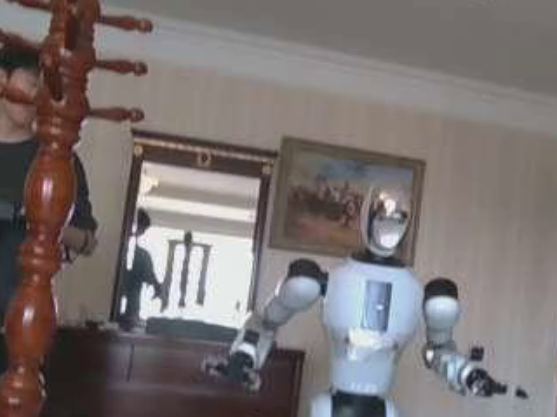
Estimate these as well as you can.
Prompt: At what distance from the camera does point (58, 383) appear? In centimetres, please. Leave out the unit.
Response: 309

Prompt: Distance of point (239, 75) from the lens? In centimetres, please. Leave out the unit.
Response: 388

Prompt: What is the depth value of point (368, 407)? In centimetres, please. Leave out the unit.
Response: 194

